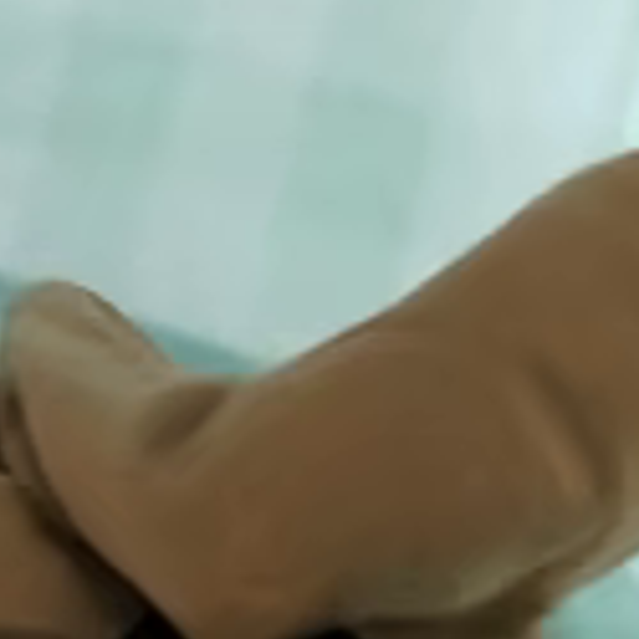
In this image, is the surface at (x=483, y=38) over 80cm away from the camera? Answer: No.
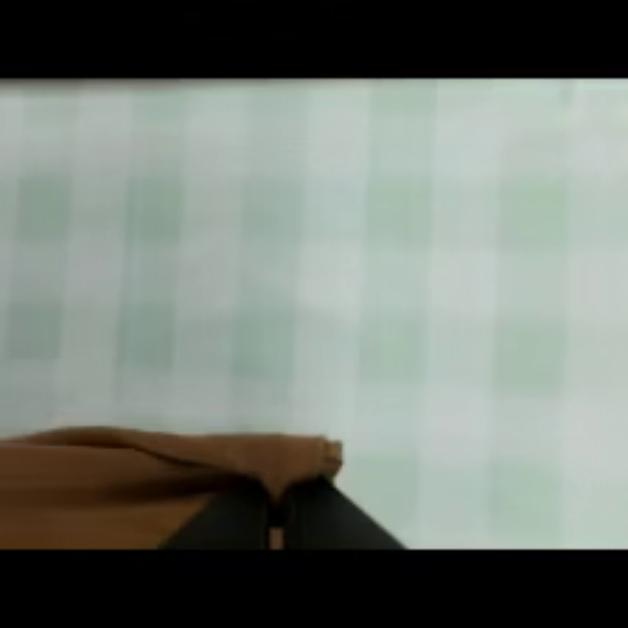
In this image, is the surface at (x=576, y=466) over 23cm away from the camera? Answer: Yes.
